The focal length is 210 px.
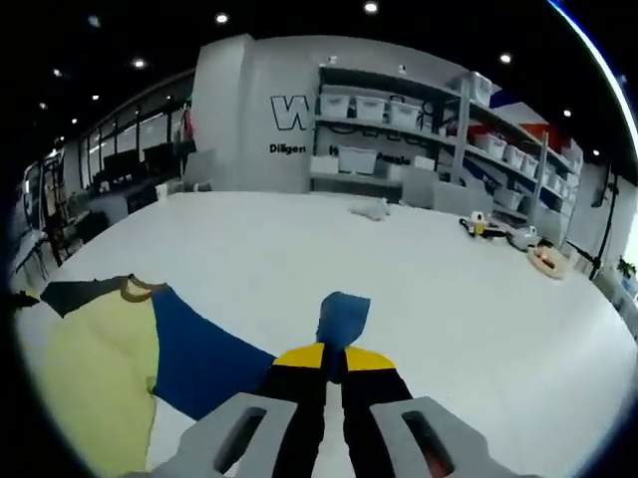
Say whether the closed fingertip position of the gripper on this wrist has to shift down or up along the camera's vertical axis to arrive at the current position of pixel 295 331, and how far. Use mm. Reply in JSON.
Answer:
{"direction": "down", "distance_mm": 61}

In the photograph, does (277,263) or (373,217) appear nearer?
(277,263)

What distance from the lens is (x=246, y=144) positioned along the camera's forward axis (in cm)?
227.8

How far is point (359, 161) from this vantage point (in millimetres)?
2057

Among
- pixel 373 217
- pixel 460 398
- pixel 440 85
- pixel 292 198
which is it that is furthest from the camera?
pixel 440 85

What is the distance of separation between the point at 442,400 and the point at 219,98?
294.7 centimetres

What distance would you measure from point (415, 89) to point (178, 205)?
7.790ft

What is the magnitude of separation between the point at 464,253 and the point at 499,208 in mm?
2435

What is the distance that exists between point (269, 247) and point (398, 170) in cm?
183.7

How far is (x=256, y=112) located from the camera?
2089mm

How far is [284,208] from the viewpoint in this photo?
755mm

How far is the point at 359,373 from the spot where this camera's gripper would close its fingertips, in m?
0.05

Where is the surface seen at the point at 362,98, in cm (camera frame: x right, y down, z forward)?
(28.8, -140.8, 157.8)

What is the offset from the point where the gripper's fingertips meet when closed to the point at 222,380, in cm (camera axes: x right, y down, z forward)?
(-14.0, 10.1, 6.3)

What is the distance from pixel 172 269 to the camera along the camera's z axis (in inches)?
14.33

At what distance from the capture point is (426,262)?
1.611 feet

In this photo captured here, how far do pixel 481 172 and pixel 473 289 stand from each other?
2.91 m

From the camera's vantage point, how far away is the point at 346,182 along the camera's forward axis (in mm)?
2391

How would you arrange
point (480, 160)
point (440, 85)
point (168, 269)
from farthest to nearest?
point (480, 160)
point (440, 85)
point (168, 269)

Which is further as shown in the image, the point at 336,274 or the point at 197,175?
the point at 197,175

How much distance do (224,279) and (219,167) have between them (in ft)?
7.84

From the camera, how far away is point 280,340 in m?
0.27

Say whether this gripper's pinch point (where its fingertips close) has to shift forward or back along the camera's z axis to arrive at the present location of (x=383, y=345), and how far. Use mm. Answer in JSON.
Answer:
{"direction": "forward", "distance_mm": 143}

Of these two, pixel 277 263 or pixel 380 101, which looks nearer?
pixel 277 263

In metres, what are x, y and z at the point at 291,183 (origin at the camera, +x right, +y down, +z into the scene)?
(-0.499, -0.830, 2.540)

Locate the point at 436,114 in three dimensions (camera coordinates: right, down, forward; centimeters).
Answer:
(133.3, -172.8, 203.7)

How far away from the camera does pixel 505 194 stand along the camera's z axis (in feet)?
6.68
